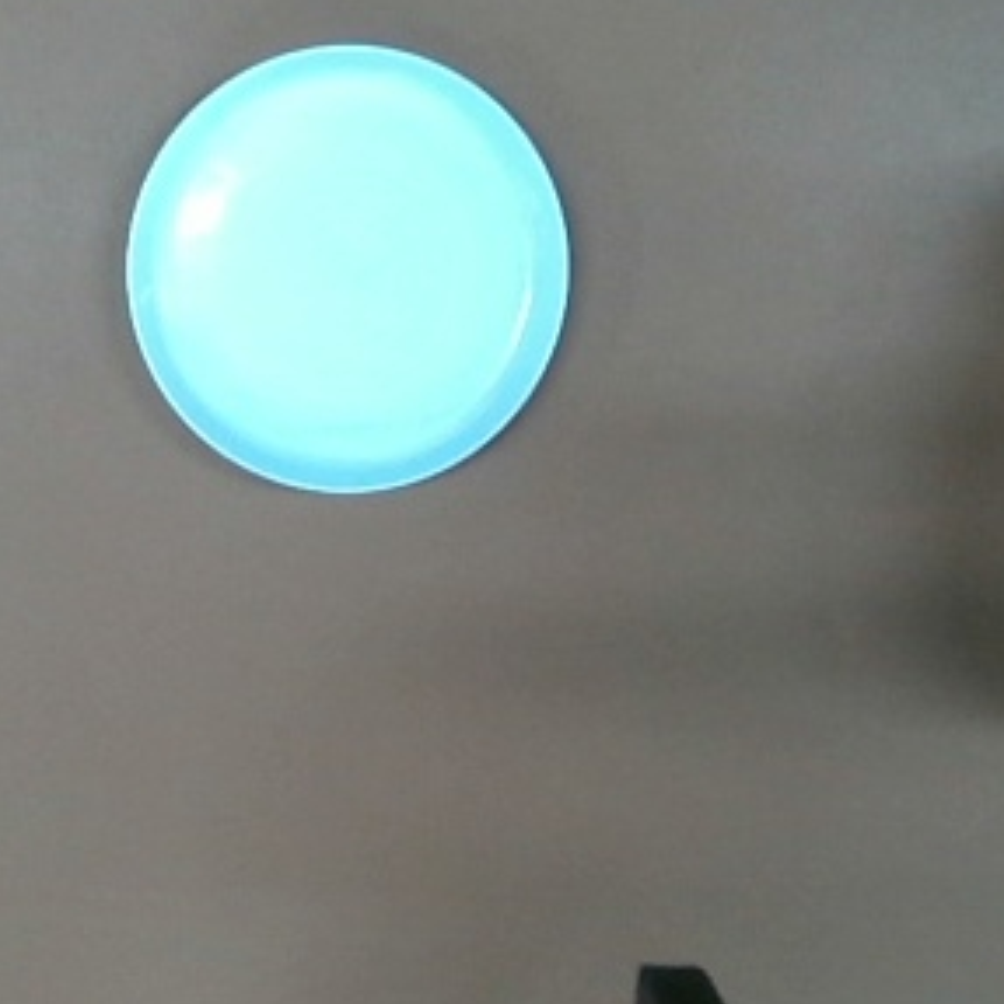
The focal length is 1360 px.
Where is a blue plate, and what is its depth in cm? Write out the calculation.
Pixel: (351, 260)
Edges: (348, 47), (348, 491)
Apparent size = 491 - 47 = 444 px
Real size ≈ 18.6 cm
Depth = focal length × real size / apparent size = 1360 × 18.6 / 444 = 57.0 cm
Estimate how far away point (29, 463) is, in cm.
60.4
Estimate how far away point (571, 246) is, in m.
0.586
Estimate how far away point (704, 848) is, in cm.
63.2
